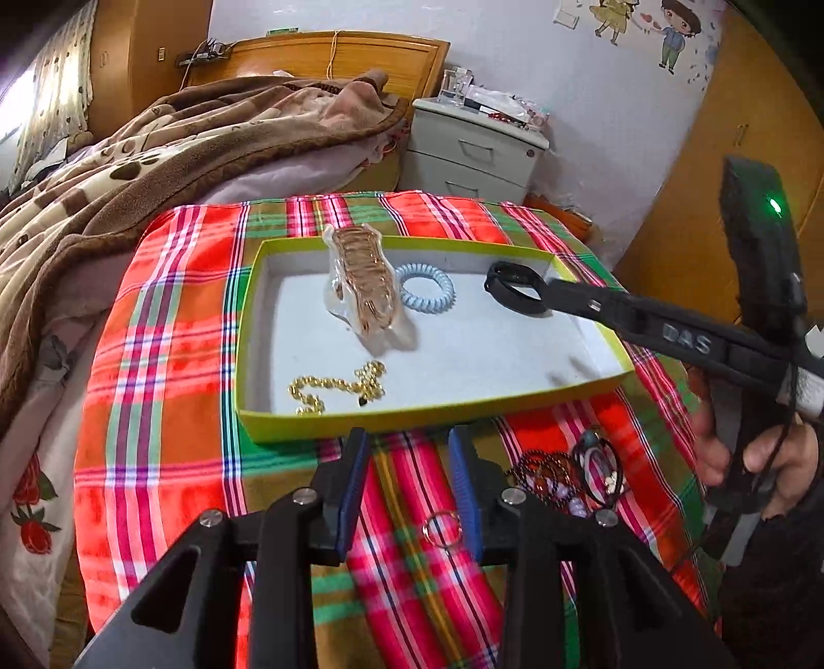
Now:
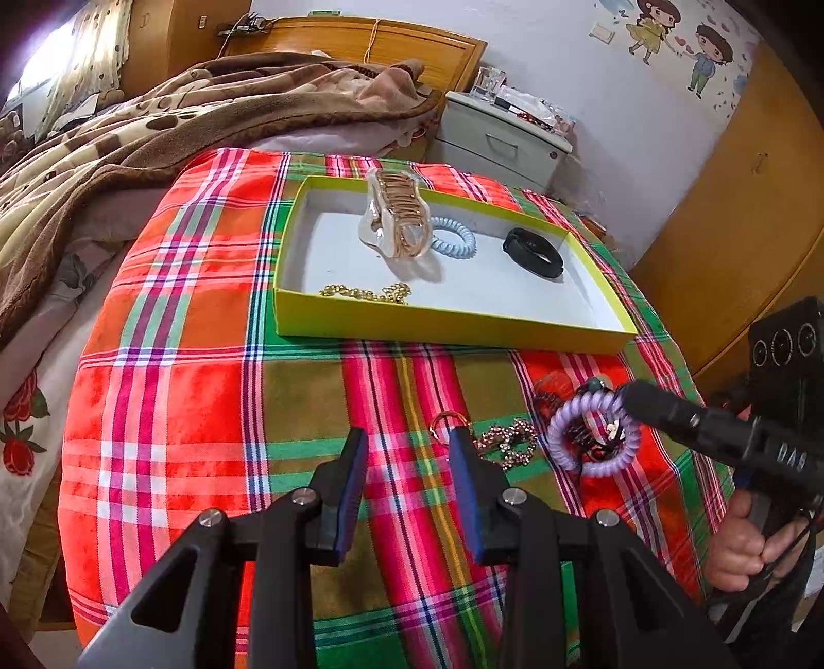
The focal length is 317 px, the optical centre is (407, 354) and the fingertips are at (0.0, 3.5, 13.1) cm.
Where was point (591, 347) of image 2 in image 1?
[586, 393]
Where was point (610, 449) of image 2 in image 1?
[608, 504]
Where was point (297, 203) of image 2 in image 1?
[254, 277]
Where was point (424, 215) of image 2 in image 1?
[389, 283]
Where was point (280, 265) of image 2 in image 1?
[243, 362]
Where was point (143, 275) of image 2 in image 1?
[114, 378]
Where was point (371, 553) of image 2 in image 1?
[371, 645]
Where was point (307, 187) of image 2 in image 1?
[264, 254]
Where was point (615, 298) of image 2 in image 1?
[609, 331]
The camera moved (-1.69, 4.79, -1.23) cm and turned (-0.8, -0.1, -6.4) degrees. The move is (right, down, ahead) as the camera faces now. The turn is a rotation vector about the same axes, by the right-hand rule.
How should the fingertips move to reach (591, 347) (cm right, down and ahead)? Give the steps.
In image 1: (586, 393)
Lens distortion: too large to triangulate
Estimated depth: about 22.4 cm
Right of the camera: about 14.8 cm
Down from the camera: about -0.6 cm
From the fingertips = (right, down, depth) - fingertips = (14.8, -0.6, 22.4) - (0.0, 3.5, 13.1) = (14.8, -4.1, 9.3) cm
Would the fingertips close on that exact spot? no
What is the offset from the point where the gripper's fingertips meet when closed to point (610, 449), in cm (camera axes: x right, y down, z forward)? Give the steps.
In image 1: (608, 504)
Lens distortion: too large to triangulate
Estimated depth: about 17.0 cm
Right of the camera: about 13.3 cm
Down from the camera: about 6.3 cm
From the fingertips = (right, down, depth) - fingertips = (13.3, 6.3, 17.0) - (0.0, 3.5, 13.1) = (13.3, 2.8, 3.9) cm
Would the fingertips close on that exact spot? no
